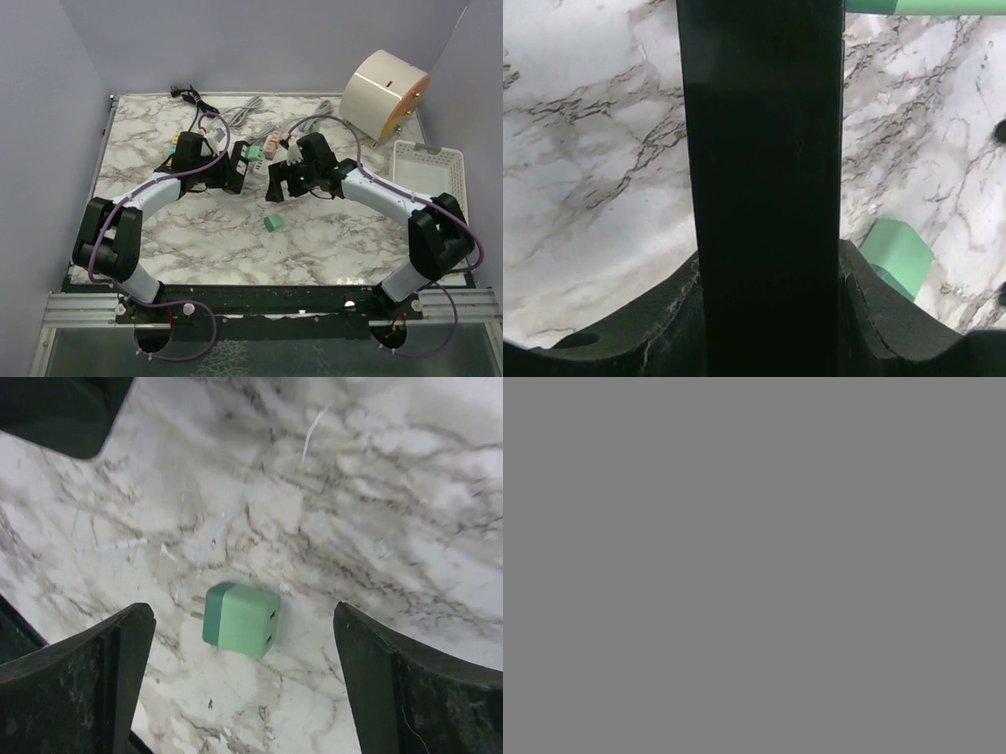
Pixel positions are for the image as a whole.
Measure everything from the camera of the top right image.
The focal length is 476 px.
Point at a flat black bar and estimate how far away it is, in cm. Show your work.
Pixel: (768, 142)
Opposite edges: (690, 177), (840, 177)
Apparent size = 840 - 690 = 150 px
Real size ~ 2.9 cm
Depth = focal length * real size / apparent size = 476 * 2.9 / 150 = 9.2 cm
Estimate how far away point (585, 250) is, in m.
0.20
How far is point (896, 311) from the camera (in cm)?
8.8
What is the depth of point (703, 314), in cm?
10.1
